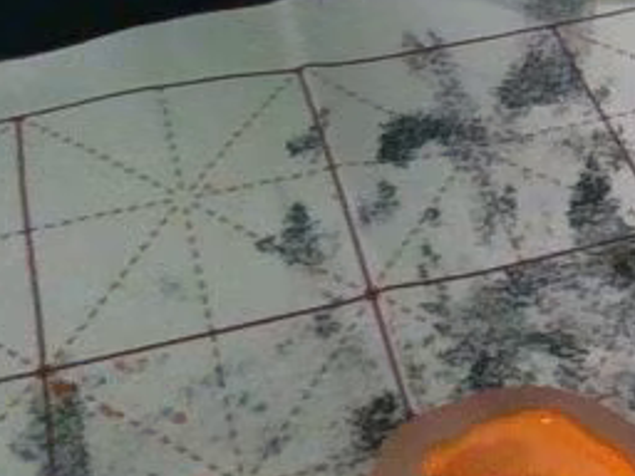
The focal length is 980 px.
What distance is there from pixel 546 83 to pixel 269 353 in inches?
5.67

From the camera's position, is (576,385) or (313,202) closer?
(576,385)

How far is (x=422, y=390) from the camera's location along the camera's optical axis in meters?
0.277

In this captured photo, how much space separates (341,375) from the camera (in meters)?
0.281

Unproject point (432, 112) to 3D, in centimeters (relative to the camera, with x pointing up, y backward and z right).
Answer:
(4.4, -34.0, 4.1)

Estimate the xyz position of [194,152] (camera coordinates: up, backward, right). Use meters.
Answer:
(0.028, -0.332, -0.040)

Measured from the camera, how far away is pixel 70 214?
0.319m

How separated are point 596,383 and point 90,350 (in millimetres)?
147

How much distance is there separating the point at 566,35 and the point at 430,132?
0.072 m

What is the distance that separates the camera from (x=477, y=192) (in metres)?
0.318

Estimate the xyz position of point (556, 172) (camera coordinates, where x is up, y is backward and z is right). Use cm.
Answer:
(2.2, -32.2, 8.0)

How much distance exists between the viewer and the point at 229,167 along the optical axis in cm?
32.8

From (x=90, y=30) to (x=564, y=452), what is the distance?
9.15 inches

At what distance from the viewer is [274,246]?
308 millimetres

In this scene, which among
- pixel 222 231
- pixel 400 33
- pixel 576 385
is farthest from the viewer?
pixel 400 33

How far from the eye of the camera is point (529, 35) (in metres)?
0.361

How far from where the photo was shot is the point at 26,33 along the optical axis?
37.1cm

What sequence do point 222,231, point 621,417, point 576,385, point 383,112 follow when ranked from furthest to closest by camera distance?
point 383,112
point 222,231
point 576,385
point 621,417

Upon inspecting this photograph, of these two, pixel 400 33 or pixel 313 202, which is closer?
pixel 313 202

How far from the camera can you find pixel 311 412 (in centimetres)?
27.5

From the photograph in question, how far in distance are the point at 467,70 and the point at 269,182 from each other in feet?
0.283

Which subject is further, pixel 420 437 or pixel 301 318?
pixel 301 318

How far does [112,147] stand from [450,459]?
160 millimetres
